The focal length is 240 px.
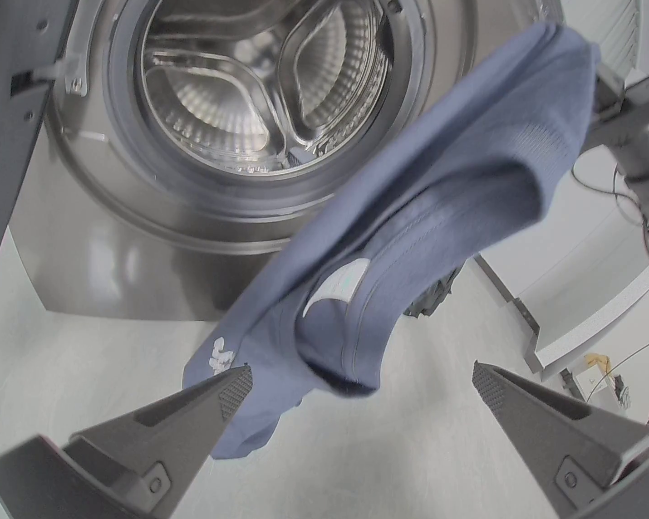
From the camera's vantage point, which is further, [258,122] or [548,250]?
[548,250]

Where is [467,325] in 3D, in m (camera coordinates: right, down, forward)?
(0.753, 0.363, 1.097)

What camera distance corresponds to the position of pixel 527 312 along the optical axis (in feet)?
5.930

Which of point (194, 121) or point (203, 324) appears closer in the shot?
point (194, 121)

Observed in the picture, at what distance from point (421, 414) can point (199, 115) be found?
0.924 m

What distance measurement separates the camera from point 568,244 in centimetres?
144.1

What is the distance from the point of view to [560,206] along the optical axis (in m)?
1.449

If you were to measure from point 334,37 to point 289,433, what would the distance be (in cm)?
78.9

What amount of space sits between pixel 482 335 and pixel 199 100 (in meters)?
1.557

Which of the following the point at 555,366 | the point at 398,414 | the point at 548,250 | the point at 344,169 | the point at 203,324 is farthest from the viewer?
the point at 548,250

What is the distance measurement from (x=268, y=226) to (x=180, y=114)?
0.307 m

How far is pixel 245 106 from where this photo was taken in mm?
430

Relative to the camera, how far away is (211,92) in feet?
1.258

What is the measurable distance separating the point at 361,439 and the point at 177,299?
0.479 m

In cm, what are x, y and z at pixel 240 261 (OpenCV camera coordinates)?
(-12.8, 0.4, 35.5)

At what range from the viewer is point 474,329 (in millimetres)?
1120

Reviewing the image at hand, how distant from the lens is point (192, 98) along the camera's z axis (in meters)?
0.372

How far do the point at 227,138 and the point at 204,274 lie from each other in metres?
0.292

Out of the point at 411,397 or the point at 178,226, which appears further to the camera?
the point at 411,397

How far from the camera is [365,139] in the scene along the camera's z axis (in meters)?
0.301

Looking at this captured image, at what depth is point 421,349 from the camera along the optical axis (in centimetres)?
78.4

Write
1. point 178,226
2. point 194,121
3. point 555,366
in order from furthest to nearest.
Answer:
point 555,366 → point 194,121 → point 178,226

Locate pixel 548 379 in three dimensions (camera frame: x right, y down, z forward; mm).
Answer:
(1560, 895, 1111)
